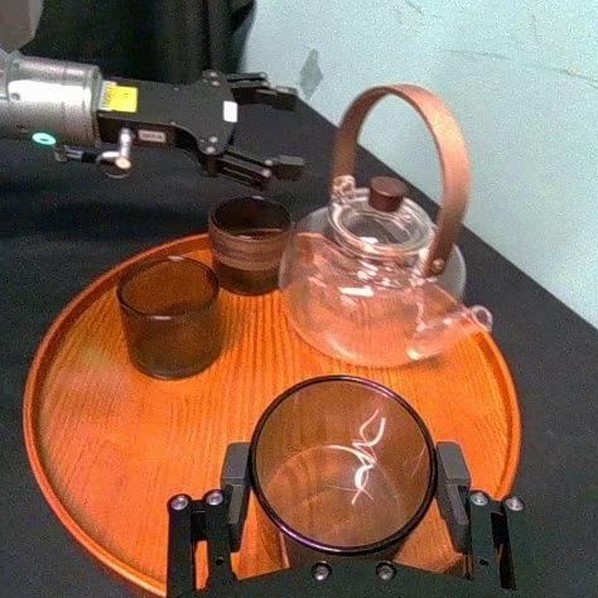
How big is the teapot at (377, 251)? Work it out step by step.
Physical size: about 18.5 cm
Edge pixels: (355, 100), (394, 364)
Size in pixels = sqrt((394 - 355)^2 + (364 - 100)^2) = 267 px
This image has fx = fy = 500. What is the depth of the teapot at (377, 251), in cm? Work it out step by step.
Depth = focal length * physical size / size in pixels = 500 * 18.5 / 267 = 34.6 cm
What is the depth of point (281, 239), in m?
0.394
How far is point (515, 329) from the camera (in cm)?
43.2
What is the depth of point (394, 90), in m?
0.302
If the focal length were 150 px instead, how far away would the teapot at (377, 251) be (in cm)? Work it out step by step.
Depth = focal length * physical size / size in pixels = 150 * 18.5 / 267 = 10.4 cm
